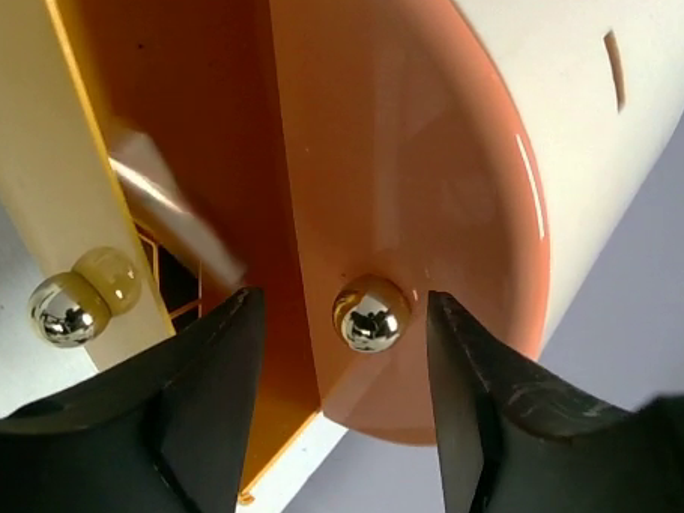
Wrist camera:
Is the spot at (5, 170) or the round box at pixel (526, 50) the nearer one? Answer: the round box at pixel (526, 50)
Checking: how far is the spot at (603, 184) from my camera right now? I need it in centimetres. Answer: 16.4 cm
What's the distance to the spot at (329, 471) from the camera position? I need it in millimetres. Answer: 828 mm
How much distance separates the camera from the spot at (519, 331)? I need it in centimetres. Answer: 15.5 cm
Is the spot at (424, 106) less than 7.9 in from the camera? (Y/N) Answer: Y
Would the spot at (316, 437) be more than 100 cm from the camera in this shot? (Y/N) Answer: N
